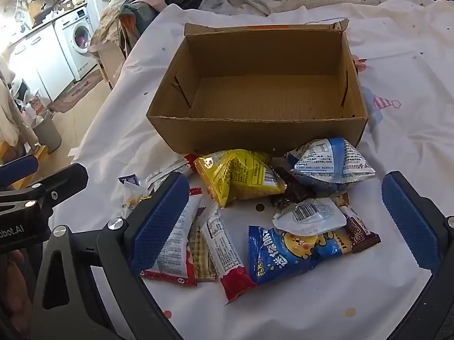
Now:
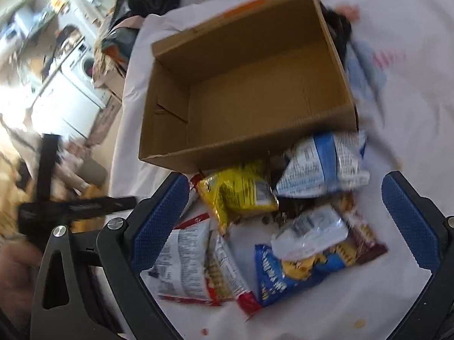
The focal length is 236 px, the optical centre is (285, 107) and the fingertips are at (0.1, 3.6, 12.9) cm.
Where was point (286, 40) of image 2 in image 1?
[306, 64]
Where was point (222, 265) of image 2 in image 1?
[215, 237]
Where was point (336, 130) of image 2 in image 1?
[345, 138]
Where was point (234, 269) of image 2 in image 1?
[230, 241]
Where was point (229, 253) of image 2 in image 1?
[225, 226]
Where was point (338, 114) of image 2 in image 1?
[352, 123]
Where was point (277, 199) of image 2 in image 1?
[285, 182]
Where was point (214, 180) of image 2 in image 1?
[220, 157]
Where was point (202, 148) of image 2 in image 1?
[220, 120]
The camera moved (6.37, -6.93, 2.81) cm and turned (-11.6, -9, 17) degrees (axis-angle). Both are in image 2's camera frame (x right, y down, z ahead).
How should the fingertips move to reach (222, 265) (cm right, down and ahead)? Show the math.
Same point in image 1: (215, 237)
Lens distortion: too large to triangulate
Depth by eye: about 21.1 cm
Right of the camera: about -6.9 cm
Down from the camera: about 17.5 cm
From the fingertips = (right, down, depth) - fingertips = (-6.9, 17.5, 21.1) - (0.1, 3.6, 12.9) = (-7.0, 13.9, 8.2) cm
Between the fingers? no
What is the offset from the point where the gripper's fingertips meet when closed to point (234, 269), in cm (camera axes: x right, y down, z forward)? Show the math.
Same point in image 1: (230, 241)
Lens distortion: too large to triangulate
Depth by eye: about 20.4 cm
Right of the camera: about -5.4 cm
Down from the camera: about 17.3 cm
From the fingertips = (right, down, depth) - fingertips = (-5.4, 17.3, 20.4) - (0.1, 3.6, 12.9) = (-5.5, 13.7, 7.5) cm
Between the fingers? no
